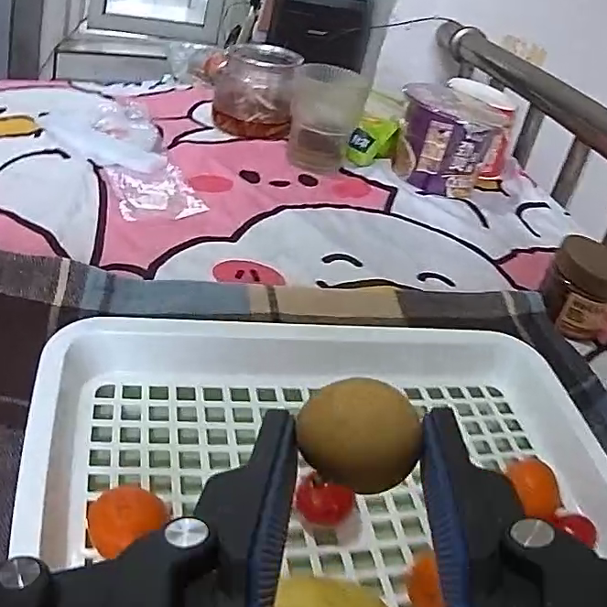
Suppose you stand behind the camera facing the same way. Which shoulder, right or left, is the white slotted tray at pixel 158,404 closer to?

left

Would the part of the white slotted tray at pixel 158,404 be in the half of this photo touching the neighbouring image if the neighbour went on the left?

yes

